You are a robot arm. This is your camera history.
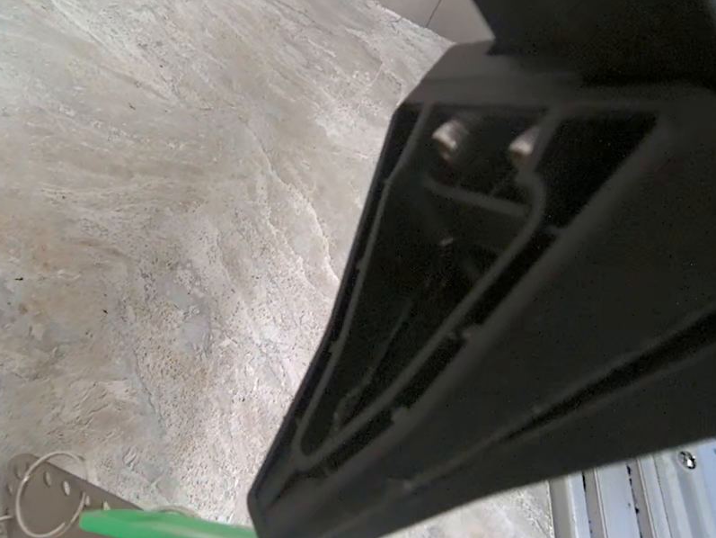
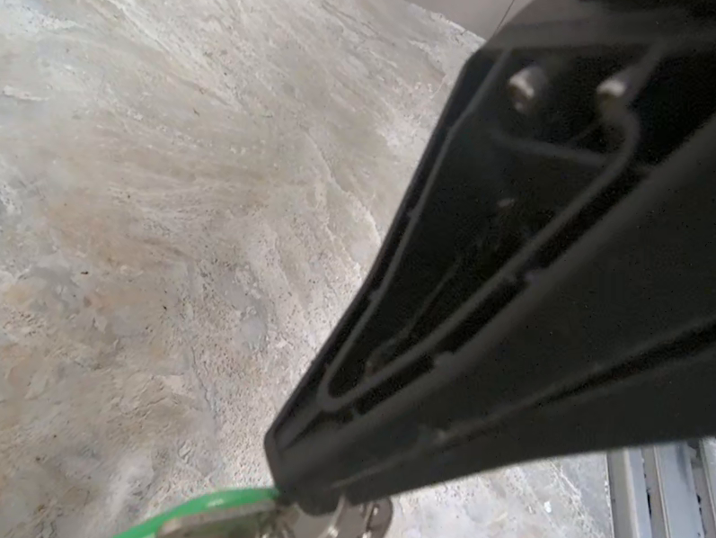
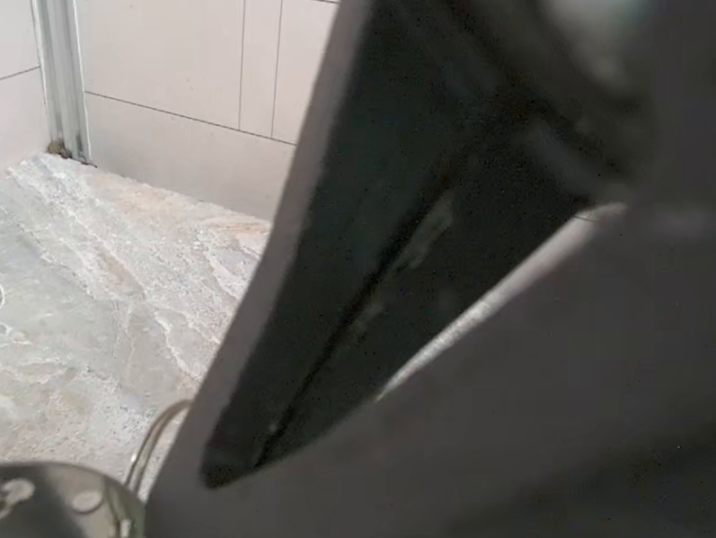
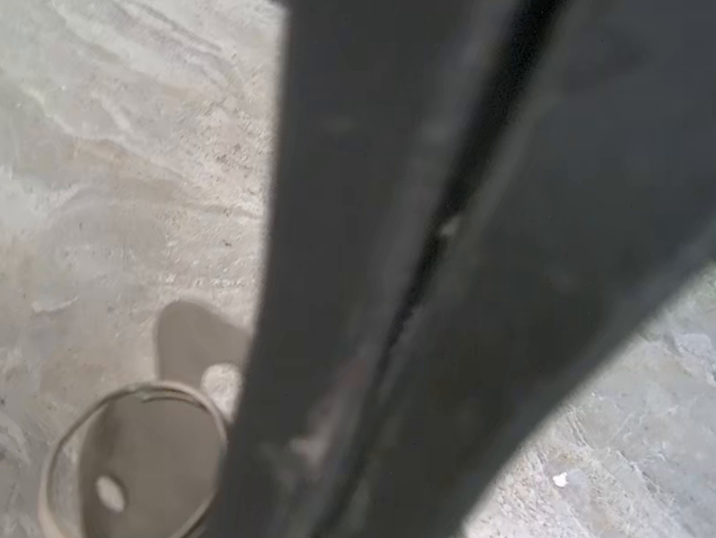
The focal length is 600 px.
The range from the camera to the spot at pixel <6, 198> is 34 cm.
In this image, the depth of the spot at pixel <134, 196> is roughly 35 cm.
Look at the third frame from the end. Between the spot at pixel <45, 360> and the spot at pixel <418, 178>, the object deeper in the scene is the spot at pixel <45, 360>.
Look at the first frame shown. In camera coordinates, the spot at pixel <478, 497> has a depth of 9 cm.
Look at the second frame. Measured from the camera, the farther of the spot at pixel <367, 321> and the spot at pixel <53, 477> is the spot at pixel <53, 477>.
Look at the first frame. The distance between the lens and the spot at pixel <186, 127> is 37 cm.
